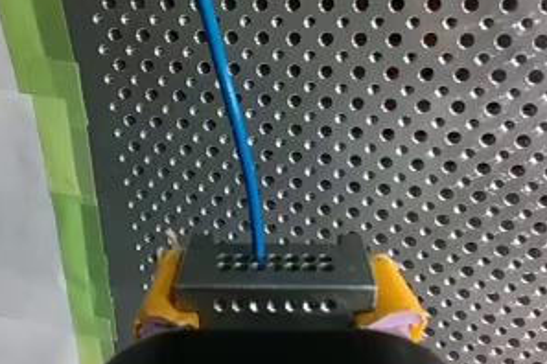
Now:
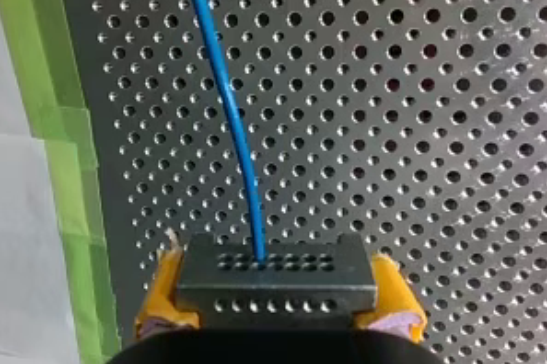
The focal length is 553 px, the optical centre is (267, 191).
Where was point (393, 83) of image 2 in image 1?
[392, 72]
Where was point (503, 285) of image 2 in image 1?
[496, 273]
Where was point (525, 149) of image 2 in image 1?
[523, 141]
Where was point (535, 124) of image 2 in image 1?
[533, 115]
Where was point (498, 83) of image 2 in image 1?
[497, 74]
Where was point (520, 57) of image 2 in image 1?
[520, 48]
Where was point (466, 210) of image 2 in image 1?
[462, 199]
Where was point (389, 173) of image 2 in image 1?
[386, 162]
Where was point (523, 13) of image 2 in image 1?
[526, 4]
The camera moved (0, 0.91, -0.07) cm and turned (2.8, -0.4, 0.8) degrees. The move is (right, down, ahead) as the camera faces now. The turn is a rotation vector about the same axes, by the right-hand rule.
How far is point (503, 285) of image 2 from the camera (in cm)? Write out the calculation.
Match in image 1: (496, 273)
Lens distortion: small
Corrected for the turn = (496, 273) rotated by (-2.8, 0.4, -0.8) degrees = (504, 298)
Parallax in y = 298 - 285 = 13 px
Pixels from centre = 298 - 191 = 107 px
Depth = (focal length * move down - pixels from centre * move ahead) / parallax = (553 * 0.91 - 107 * (-0.07)) / 13 = (503.23 - (-7.49)) / 13 = 510.72 / 13 = 39.3 cm
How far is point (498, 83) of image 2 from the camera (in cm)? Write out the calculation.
Match in image 1: (497, 74)
Lens distortion: small
Corrected for the turn = (497, 74) rotated by (-2.8, 0.4, -0.8) degrees = (498, 98)
Parallax in y = 98 - 83 = 15 px
Pixels from centre = 98 - 191 = -93 px
Depth = (focal length * move down - pixels from centre * move ahead) / parallax = (553 * 0.91 - (-93) * (-0.07)) / 15 = (503.23 - 6.51) / 15 = 496.72 / 15 = 33.1 cm
